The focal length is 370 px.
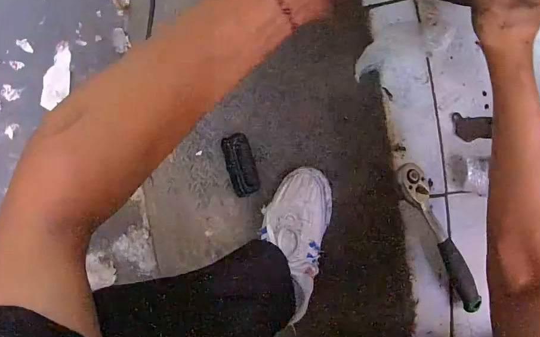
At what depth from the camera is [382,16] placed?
511 millimetres

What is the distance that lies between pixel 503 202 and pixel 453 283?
240mm

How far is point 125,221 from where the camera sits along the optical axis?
2.496 feet

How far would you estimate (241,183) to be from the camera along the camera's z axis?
654mm

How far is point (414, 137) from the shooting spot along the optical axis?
507mm

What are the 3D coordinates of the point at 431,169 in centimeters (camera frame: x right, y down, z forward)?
(23.2, 0.4, 49.6)

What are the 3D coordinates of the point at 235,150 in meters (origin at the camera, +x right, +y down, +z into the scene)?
(-0.060, -0.031, 0.646)

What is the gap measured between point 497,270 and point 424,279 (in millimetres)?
229

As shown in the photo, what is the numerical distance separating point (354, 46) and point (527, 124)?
1.052ft

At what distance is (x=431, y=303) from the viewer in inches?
20.11

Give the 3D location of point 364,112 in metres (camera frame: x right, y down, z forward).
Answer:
(0.144, -0.085, 0.544)

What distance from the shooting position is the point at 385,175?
536mm

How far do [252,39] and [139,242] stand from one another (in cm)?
68.1

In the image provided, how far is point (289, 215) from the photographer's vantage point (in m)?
0.568

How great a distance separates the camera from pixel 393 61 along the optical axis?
51.2 centimetres

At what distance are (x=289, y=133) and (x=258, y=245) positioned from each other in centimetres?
21.6

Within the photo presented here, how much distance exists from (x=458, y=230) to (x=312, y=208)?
0.222 metres

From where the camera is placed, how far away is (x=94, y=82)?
8.45 inches
